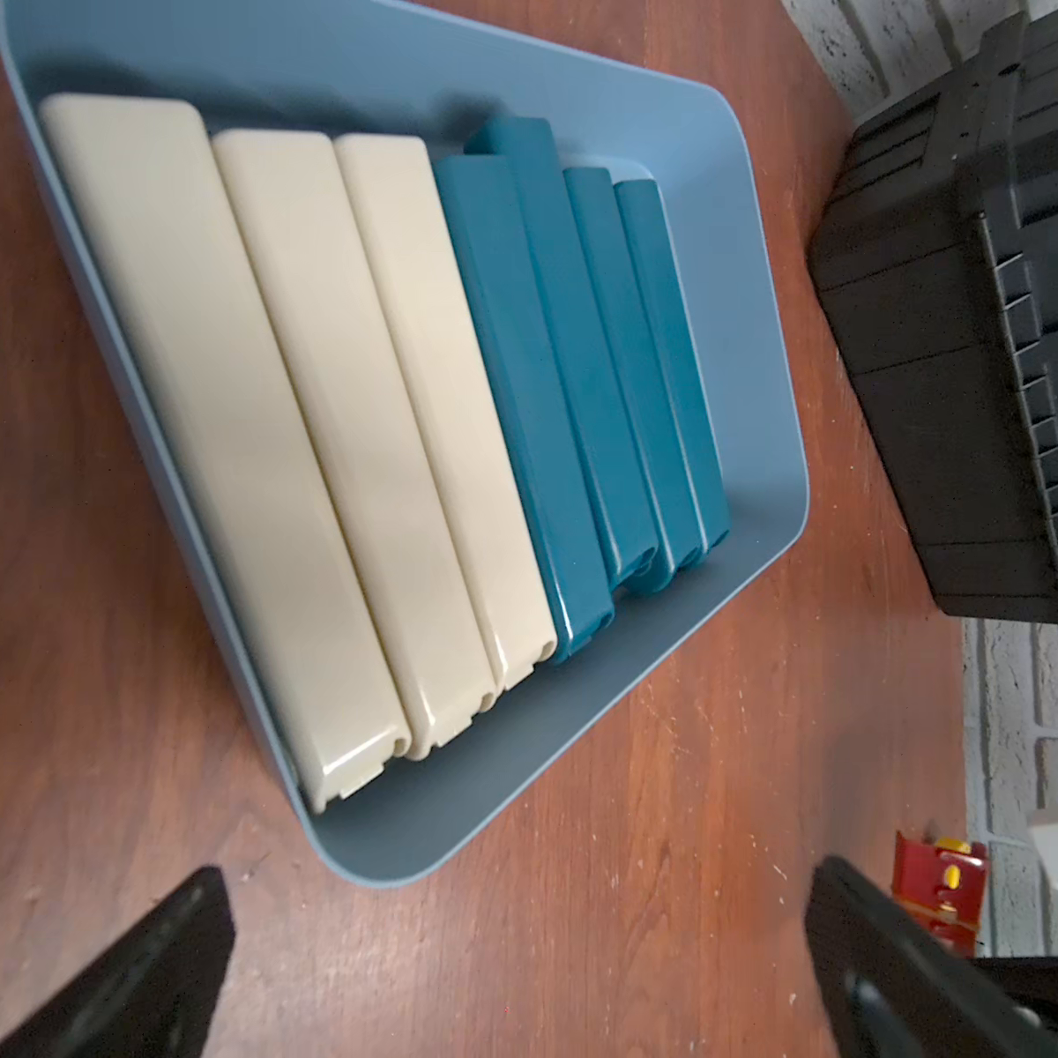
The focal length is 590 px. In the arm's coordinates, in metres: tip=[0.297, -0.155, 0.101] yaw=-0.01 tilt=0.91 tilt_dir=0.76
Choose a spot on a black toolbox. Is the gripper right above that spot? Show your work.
Black toolbox: at (1012, 262)
Where the gripper would land: (355, 788)
Offset right in the picture ≈ 0.352 m
Offset up in the picture ≈ 0.222 m
Picture right, in the arm's axes = (cos(yaw), sin(yaw)) = (cos(-0.01), sin(-0.01)) = (1.000, -0.010)
Picture up, in the arm's axes = (-sin(yaw), cos(yaw)) = (0.010, 1.000)
Move = offset right · picture right + offset up · picture up = 0.352 · (1.000, -0.010) + 0.222 · (0.010, 1.000) = (0.354, 0.218) m
Target = tip + move = (0.297, -0.155) + (0.354, 0.218) = (0.651, 0.063) m
Length of the move = √(0.354² + 0.218²) = 0.416 m
Lined up (within 0.02 m)? 0.416 ≥ 0.02, so no
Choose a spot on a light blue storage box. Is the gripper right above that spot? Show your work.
Light blue storage box: at (284, 63)
Where the gripper would land: (355, 788)
Offset right in the picture ≈ -0.022 m
Offset up in the picture ≈ 0.168 m
Picture right, in the arm's axes = (cos(yaw), sin(yaw)) = (cos(-0.01), sin(-0.01)) = (1.000, -0.010)
Picture up, in the arm's axes = (-sin(yaw), cos(yaw)) = (0.010, 1.000)
Move = offset right · picture right + offset up · picture up = -0.022 · (1.000, -0.010) + 0.168 · (0.010, 1.000) = (-0.020, 0.168) m
Target = tip + move = (0.297, -0.155) + (-0.020, 0.168) = (0.277, 0.013) m
Length of the move = √((-0.020)² + 0.168²) = 0.169 m
Lined up (within 0.02 m)? 0.169 ≥ 0.02, so no
